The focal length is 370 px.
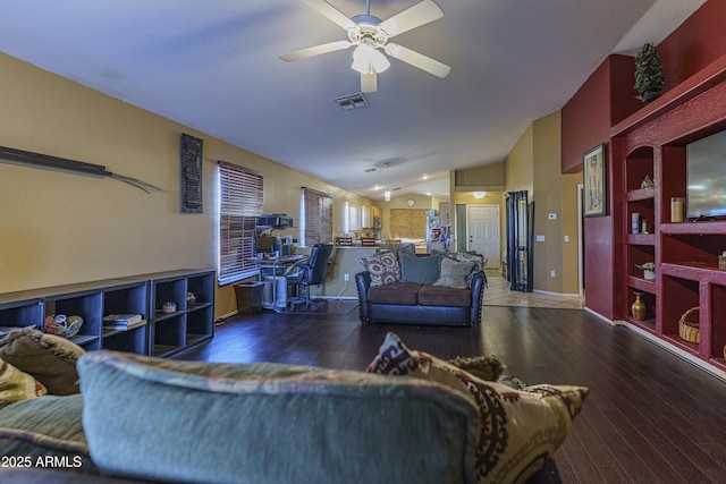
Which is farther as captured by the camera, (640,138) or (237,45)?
(640,138)

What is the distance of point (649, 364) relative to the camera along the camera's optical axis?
3102 mm

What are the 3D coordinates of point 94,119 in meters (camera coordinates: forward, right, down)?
(3.04, -2.23, -1.02)

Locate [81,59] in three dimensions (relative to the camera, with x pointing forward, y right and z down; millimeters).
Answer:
(2557, -1969, -1276)

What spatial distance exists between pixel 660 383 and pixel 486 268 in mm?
8062

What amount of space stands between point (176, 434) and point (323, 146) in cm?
533

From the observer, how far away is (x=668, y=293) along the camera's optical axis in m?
3.56

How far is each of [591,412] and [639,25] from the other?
3.72 m

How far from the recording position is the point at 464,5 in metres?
2.78

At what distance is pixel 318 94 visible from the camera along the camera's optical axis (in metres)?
3.77

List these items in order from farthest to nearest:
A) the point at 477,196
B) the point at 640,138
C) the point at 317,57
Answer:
1. the point at 477,196
2. the point at 640,138
3. the point at 317,57

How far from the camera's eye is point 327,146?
5629 millimetres

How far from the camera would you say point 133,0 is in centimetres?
209

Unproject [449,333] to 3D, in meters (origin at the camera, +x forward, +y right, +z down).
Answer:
(4.12, 0.98, 1.03)

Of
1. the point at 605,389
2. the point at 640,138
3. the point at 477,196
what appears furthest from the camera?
the point at 477,196

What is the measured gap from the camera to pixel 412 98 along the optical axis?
4.31 metres

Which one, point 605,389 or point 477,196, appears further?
point 477,196

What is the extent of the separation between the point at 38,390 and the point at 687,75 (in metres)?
5.23

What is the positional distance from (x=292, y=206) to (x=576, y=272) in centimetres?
518

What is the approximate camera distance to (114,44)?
2.44 meters

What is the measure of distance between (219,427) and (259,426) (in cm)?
7

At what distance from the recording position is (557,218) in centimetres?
643

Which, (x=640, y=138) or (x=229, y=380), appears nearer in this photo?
(x=229, y=380)
